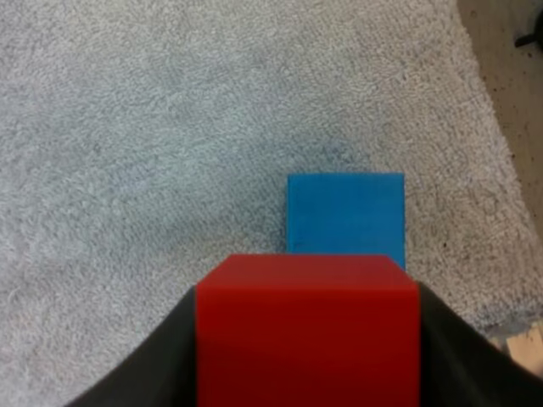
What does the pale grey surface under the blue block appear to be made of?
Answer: A soft, textured fabric
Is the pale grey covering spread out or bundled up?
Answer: The pale grey covering is spread out.
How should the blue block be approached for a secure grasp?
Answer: The gripper should be empty and centred over the blue block before closing evenly on two opposite sides.
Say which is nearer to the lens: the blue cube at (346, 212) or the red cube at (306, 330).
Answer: the red cube
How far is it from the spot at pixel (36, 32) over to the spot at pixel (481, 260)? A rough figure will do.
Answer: 8 inches
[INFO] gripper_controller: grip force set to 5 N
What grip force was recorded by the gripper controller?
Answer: 5 N
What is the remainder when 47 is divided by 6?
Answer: The remainder is 5, since 6 multiplied by 7 is 42.
